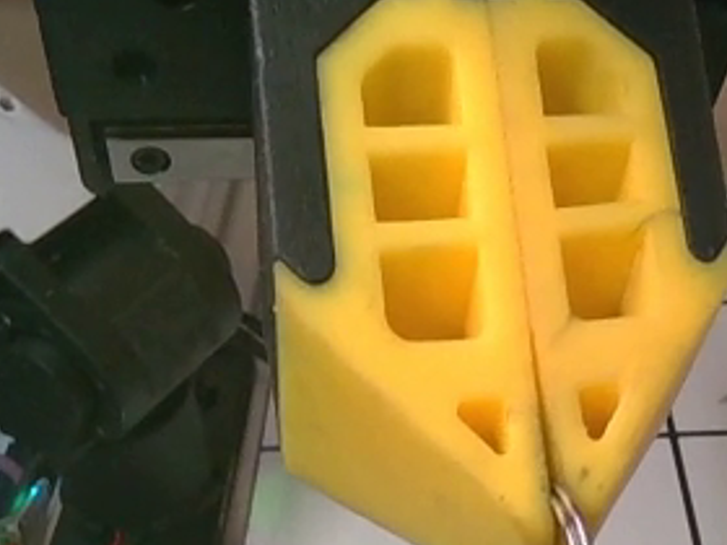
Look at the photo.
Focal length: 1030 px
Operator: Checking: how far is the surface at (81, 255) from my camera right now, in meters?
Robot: The surface at (81, 255) sits about 0.376 meters away.
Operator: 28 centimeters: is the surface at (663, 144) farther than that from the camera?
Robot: no
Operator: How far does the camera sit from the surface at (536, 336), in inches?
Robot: Estimated at 4.2 inches.
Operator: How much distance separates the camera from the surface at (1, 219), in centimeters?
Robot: I'd estimate 37.2 centimeters.
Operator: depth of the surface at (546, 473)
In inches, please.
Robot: Estimated at 4.0 inches.
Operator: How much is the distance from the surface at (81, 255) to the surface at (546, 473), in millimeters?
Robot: Just about 298 millimeters.
